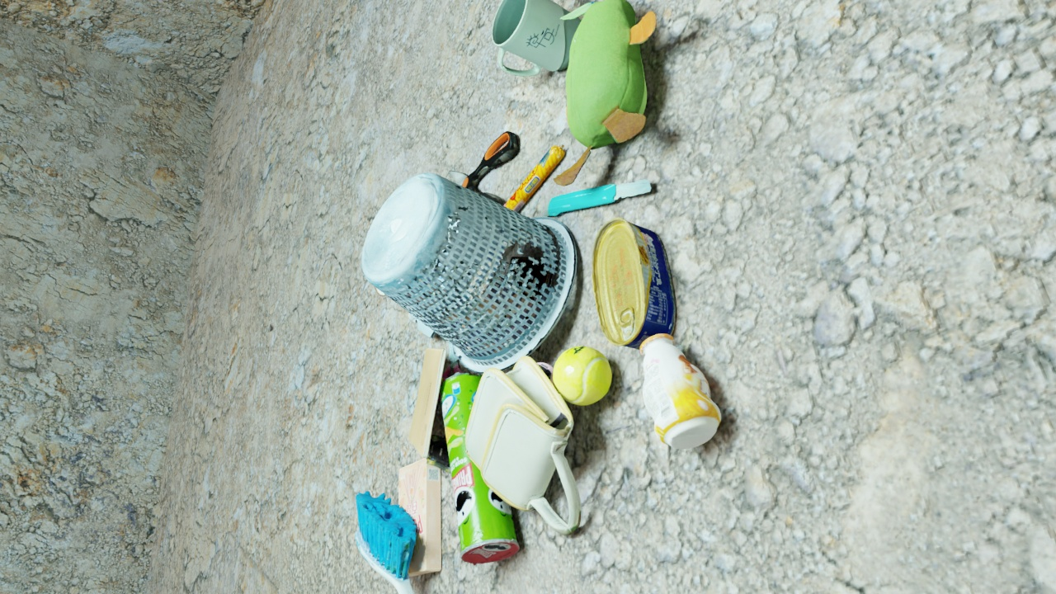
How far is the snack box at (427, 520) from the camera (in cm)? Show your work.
Edges: (417, 460), (423, 575)
Actual size across the line of sight ≈ 16.5 cm
Apparent size = √((423 − 417)² + (575 − 460)²) = 115 px
Focal length ≈ 760 px
Depth = focal length × actual size ÷ apparent size = 760 × 16.5 ÷ 115 = 109.0 cm
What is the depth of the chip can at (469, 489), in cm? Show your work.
Edges: (460, 373), (492, 562)
Actual size across the line of sight ≈ 24.4 cm
Apparent size = √((492 − 460)² + (562 − 373)²) = 192 px
Depth = focal length × actual size ÷ apparent size = 760 × 24.4 ÷ 192 = 96.6 cm
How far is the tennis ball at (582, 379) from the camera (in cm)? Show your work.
Edges: (551, 375), (612, 375)
Actual size across the line of sight ≈ 6.7 cm
Apparent size = 612 − 551 = 61 px
Depth = focal length × actual size ÷ apparent size = 760 × 6.7 ÷ 61 = 83.5 cm
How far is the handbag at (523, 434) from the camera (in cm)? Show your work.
Edges: (529, 356), (545, 522)
Actual size across the line of sight ≈ 18.7 cm
Apparent size = √((545 − 529)² + (522 − 356)²) = 167 px
Depth = focal length × actual size ÷ apparent size = 760 × 18.7 ÷ 167 = 85.1 cm
